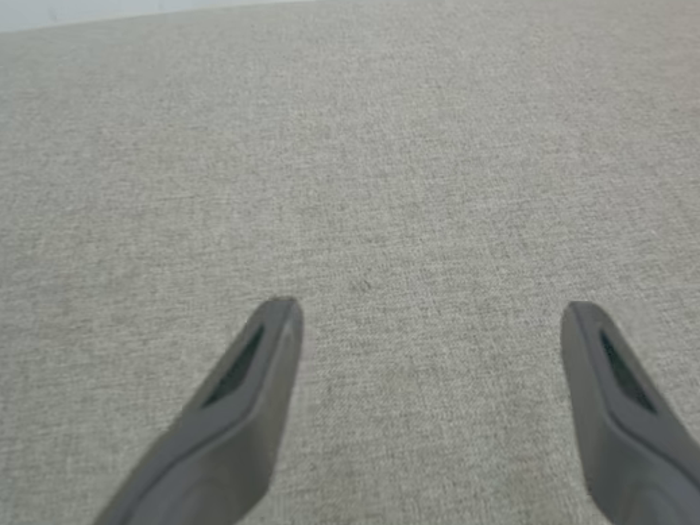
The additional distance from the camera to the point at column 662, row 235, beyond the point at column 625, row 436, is 133 millimeters.
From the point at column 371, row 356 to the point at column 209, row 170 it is 107 millimeters.
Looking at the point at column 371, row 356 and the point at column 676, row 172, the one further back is the point at column 676, row 172.
